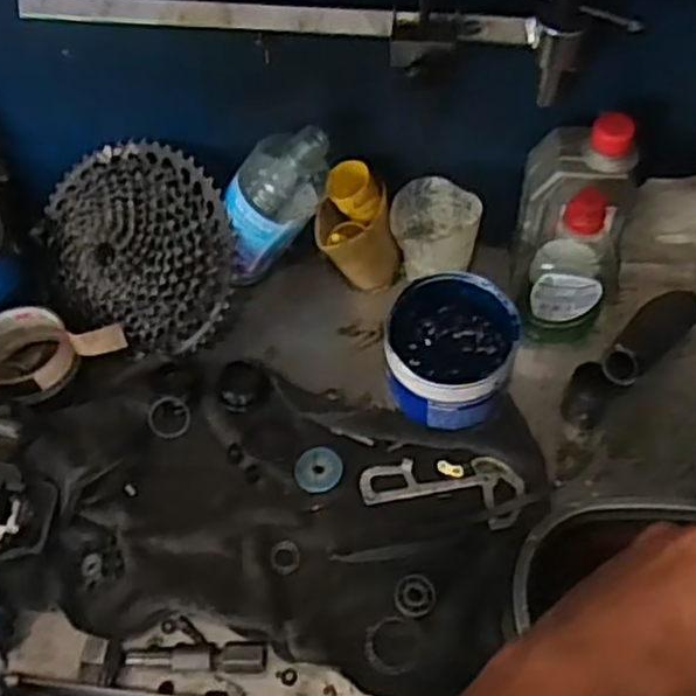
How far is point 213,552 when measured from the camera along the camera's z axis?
0.610 m

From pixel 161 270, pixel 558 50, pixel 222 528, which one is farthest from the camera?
pixel 161 270

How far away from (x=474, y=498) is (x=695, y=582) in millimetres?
275

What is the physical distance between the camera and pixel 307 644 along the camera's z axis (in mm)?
561

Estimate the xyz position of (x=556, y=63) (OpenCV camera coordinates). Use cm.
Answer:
(14.8, -20.2, 57.1)

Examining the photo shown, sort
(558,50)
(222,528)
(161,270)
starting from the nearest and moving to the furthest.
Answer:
(558,50) < (222,528) < (161,270)

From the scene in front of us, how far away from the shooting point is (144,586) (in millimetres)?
601

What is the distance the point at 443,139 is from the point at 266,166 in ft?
0.489

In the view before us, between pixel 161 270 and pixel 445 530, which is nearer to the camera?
pixel 445 530

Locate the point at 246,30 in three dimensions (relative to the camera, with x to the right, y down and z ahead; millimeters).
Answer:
(-72, -227, 576)

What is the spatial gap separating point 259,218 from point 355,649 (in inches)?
13.51

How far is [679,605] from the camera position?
357 millimetres

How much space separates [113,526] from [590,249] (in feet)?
1.415

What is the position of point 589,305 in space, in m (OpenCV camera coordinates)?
(0.200, -0.035, 0.670)

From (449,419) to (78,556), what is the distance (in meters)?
0.304

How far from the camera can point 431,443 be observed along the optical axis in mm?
655

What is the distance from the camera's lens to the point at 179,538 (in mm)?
620

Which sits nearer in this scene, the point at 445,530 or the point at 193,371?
the point at 445,530

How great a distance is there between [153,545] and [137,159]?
1.073 feet

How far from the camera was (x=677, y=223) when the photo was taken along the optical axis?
2.275 feet

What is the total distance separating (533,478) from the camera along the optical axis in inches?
25.06

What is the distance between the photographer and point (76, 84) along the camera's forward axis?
670 millimetres
